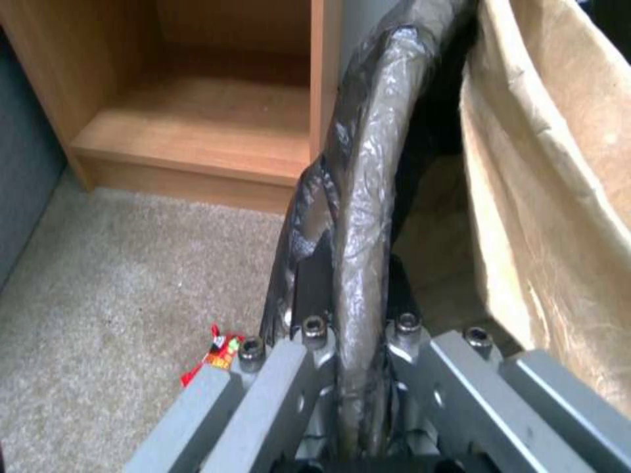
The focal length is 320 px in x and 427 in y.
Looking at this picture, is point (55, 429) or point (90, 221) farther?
point (90, 221)

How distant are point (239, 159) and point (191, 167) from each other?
72 millimetres

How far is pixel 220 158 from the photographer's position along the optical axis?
48.6cm

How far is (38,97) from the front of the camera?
0.450 metres

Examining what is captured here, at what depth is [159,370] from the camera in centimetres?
38.4

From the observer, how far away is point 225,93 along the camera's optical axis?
582 mm

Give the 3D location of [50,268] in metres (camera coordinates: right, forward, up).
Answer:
(-0.373, 0.449, -0.034)

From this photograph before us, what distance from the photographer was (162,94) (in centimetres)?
57.3

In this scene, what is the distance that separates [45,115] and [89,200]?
12.2cm

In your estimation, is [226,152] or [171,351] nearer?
[171,351]

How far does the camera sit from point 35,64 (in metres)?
0.434

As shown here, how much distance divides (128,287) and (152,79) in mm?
321

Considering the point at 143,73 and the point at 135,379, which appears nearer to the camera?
the point at 135,379

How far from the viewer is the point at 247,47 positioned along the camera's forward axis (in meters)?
0.672

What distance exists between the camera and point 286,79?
24.25 inches

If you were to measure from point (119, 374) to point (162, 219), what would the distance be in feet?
0.618

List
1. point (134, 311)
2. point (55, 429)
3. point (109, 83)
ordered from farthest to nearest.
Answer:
1. point (109, 83)
2. point (134, 311)
3. point (55, 429)

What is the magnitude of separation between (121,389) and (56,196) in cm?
31.7

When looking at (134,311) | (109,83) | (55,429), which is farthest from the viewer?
(109,83)

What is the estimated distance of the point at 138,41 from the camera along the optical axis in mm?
611

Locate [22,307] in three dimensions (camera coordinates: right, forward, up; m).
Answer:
(-0.385, 0.418, -0.071)

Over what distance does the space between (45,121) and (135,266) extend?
10.09 inches

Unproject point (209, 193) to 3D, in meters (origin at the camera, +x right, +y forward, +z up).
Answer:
(-0.169, 0.513, 0.051)
